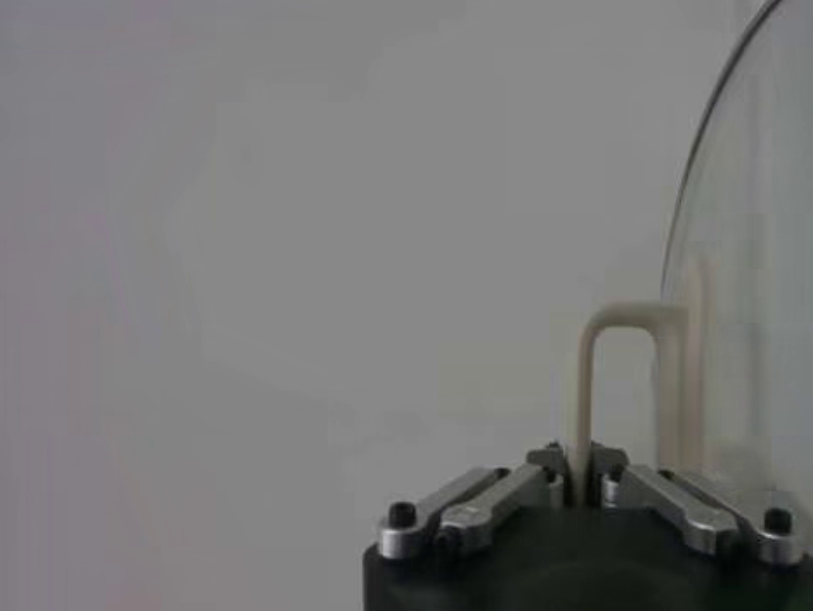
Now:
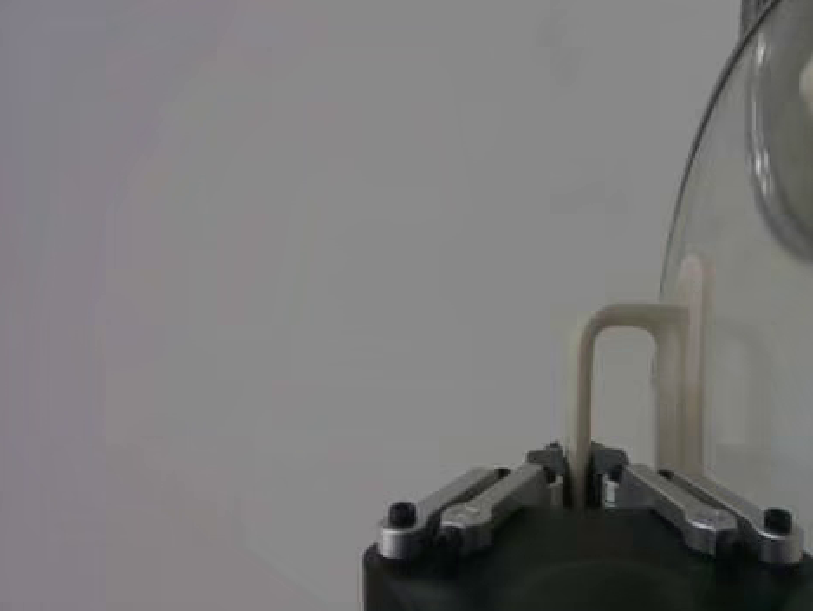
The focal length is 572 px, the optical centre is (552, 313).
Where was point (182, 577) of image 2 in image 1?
[88, 365]
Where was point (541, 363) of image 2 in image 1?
[396, 112]
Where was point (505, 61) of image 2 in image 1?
out of view
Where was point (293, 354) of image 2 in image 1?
[150, 135]
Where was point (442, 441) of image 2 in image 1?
[311, 203]
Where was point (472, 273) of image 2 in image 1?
[314, 26]
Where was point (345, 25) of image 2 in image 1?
out of view
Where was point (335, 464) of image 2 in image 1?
[211, 239]
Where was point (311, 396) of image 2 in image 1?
[175, 175]
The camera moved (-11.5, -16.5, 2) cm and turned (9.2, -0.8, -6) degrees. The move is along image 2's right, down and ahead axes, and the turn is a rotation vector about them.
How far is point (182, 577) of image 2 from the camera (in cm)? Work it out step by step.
Match in image 1: (88, 365)
Lens distortion: small
Corrected for the turn = (88, 365) rotated by (-9.2, 0.8, 6) degrees = (84, 409)
Shift in y = 409 − 577 = -168 px
Pixels from centre = 409 − 313 = 96 px
Depth = (focal length × move down − pixels from centre × move ahead) / shift = (572 × (-16.5) − 96 × 2) / (-168) = (-9438 − 192) / (-168) = -9630 / (-168) = 57.3 cm
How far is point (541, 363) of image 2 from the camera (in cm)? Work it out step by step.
Match in image 1: (396, 112)
Lens distortion: small
Corrected for the turn = (396, 112) rotated by (-9.2, 0.8, 6) degrees = (427, 197)
Shift in y = 197 − 363 = -166 px
Pixels from centre = 197 − 313 = -116 px
Depth = (focal length × move down − pixels from centre × move ahead) / shift = (572 × (-16.5) − (-116) × 2) / (-166) = (-9438 − (-232)) / (-166) = -9206 / (-166) = 55.5 cm
